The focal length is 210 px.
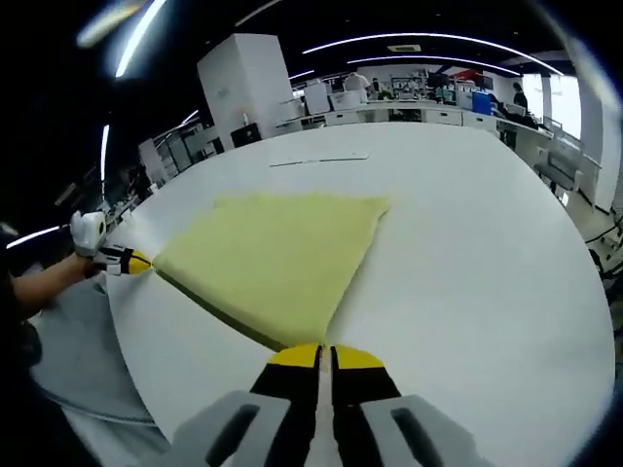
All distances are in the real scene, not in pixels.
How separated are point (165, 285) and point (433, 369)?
13.88 inches

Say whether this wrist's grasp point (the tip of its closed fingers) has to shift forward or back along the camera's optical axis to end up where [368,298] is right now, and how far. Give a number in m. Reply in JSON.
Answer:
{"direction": "forward", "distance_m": 0.043}

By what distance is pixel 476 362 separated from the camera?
101 millimetres

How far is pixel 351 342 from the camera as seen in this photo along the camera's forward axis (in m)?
0.144

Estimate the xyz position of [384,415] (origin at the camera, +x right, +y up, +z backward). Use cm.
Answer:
(2.0, -5.3, -4.7)

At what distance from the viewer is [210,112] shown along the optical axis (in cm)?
236.6

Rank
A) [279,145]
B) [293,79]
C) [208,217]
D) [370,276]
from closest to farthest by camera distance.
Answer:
[370,276], [208,217], [279,145], [293,79]

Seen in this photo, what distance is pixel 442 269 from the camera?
172 mm

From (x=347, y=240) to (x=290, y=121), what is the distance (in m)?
2.672

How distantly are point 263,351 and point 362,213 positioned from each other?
0.201 meters

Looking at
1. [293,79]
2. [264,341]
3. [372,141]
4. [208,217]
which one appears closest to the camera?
[264,341]

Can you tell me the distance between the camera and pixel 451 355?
0.371 feet

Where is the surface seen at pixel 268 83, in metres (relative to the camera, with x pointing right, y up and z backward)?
(-0.785, 2.433, -2.182)

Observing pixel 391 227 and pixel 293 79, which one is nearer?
pixel 391 227

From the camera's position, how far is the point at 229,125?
8.018 feet

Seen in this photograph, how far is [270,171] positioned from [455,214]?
18.61 inches

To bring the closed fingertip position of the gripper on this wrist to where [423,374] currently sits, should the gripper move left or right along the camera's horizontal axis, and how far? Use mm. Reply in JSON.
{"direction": "right", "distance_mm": 59}

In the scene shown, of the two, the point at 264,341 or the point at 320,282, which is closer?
the point at 264,341

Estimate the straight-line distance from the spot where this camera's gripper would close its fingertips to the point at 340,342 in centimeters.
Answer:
2.4

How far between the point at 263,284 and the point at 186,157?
6946 millimetres

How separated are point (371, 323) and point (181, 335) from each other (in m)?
0.201

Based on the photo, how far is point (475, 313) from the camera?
129 millimetres

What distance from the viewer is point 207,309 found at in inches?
7.81

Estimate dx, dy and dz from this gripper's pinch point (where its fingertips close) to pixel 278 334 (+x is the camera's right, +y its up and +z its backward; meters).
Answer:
(-0.048, -0.016, -0.033)

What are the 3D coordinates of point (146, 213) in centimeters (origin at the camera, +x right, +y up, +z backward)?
(-88.5, 18.4, -74.3)

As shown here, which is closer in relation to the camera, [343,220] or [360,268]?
[360,268]

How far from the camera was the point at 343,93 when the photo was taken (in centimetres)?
180.7
